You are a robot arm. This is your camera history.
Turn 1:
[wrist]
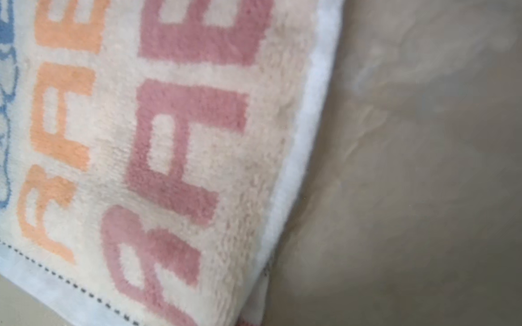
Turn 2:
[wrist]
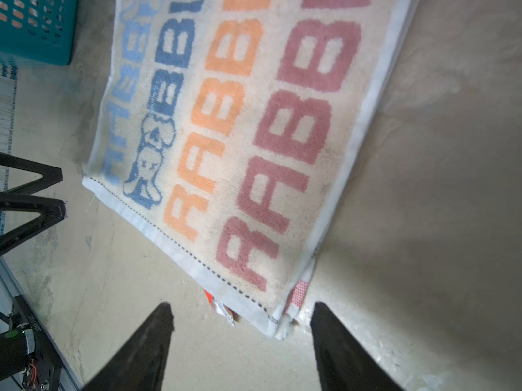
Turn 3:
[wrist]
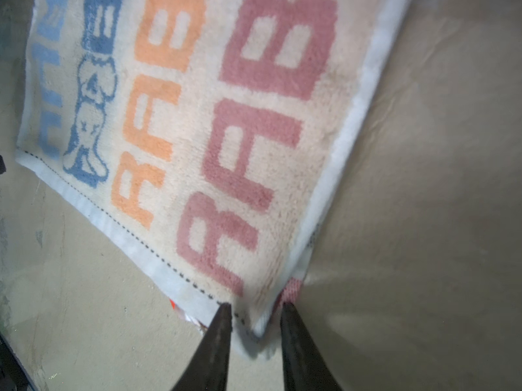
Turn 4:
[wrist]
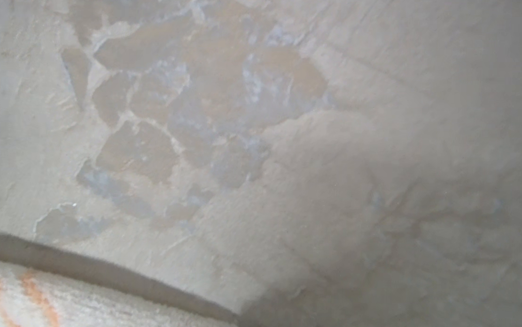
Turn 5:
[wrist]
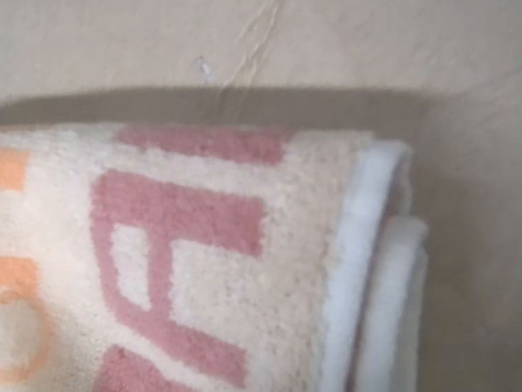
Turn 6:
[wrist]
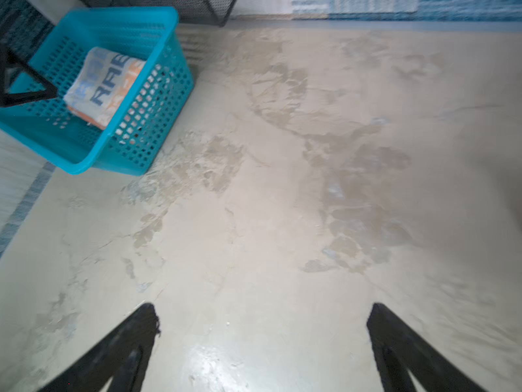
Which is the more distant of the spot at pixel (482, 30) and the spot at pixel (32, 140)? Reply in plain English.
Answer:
I'd go with the spot at pixel (32, 140).
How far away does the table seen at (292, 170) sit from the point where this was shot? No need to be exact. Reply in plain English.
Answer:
30 centimeters or so.
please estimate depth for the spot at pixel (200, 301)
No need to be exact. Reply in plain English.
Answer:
Estimated at 29 centimeters.
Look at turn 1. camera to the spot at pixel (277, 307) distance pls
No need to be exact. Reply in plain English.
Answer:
It's roughly 9 centimeters from the lens.
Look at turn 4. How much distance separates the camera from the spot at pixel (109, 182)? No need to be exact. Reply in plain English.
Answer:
It's about 11 centimeters away.
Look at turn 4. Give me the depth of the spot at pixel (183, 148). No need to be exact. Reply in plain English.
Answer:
11 centimeters, roughly.
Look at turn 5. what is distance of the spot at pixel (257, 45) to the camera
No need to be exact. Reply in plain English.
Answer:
12 centimeters.
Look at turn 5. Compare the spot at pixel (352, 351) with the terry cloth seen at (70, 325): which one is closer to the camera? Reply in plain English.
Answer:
The spot at pixel (352, 351), I think.
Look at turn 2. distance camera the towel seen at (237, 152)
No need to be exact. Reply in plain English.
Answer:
Maybe 16 centimeters.
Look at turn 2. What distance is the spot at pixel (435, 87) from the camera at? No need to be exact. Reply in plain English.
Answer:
It's 11 centimeters away.
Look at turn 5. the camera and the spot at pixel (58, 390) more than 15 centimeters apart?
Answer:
No.
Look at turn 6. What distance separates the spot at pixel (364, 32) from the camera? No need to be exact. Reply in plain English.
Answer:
About 33 centimeters from the camera.
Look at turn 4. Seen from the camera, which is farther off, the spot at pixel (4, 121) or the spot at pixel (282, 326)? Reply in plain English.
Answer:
It would be the spot at pixel (4, 121).
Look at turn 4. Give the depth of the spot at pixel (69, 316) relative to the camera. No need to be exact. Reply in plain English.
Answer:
It's 10 centimeters away.
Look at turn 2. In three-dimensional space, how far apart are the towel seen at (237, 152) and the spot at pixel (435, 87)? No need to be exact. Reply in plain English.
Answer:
It comes to 11 centimeters.
